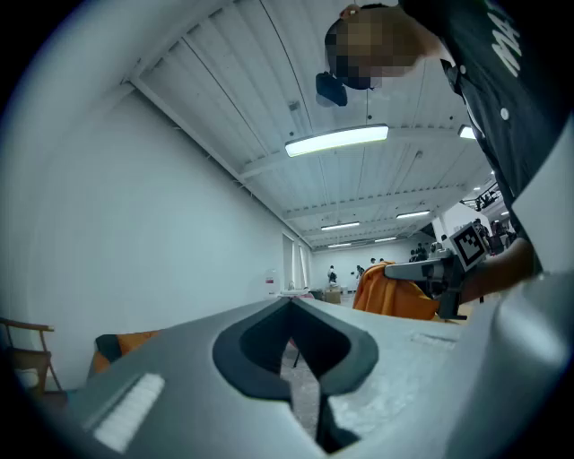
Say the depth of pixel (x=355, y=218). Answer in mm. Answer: 4115 mm
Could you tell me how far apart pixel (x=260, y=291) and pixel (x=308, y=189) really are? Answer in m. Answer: 2.228 m
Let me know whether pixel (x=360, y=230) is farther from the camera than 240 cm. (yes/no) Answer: Yes
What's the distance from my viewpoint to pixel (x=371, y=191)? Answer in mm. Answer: 2750 mm
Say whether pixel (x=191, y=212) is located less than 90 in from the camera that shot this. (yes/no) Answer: Yes
